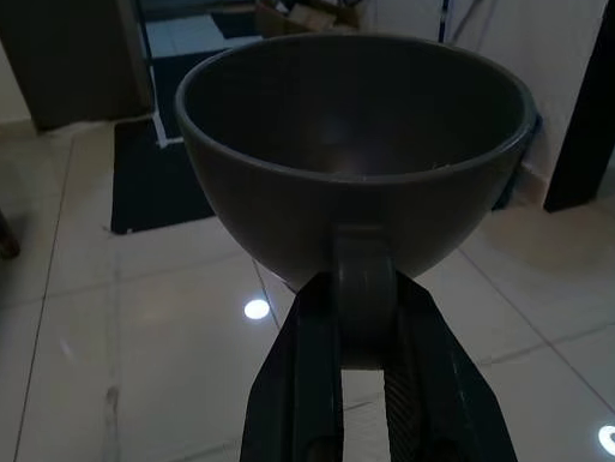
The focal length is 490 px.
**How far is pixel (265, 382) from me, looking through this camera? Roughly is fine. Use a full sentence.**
Seen from the camera, pixel (265, 382) lies at a depth of 0.08 metres.

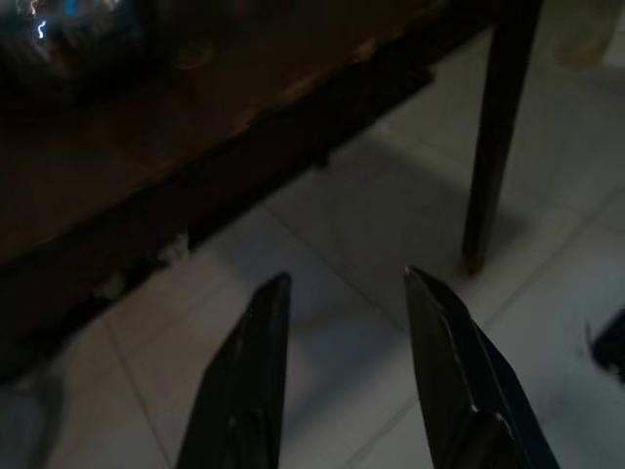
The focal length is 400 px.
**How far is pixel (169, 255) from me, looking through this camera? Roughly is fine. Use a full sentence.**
Seen from the camera, pixel (169, 255) lies at a depth of 1.08 metres.

